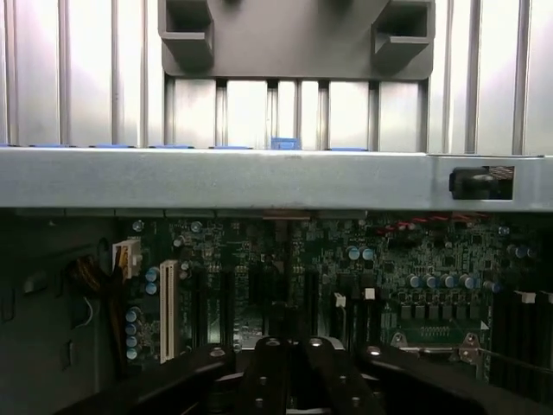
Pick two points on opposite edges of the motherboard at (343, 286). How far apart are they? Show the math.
Real size ~ 30.2 cm
Edge pixels: (127, 296), (531, 279)
Size in pixels = sqrt((531 - 127)**2 + (296 - 279)**2) = 404 px
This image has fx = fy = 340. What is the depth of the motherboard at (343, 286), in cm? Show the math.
Depth = focal length * real size / size in pixels = 340 * 30.2 / 404 = 25.4 cm
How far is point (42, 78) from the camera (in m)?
0.257
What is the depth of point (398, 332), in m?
0.253
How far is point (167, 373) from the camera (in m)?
0.088
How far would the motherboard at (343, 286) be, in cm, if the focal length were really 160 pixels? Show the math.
Depth = focal length * real size / size in pixels = 160 * 30.2 / 404 = 12.0 cm
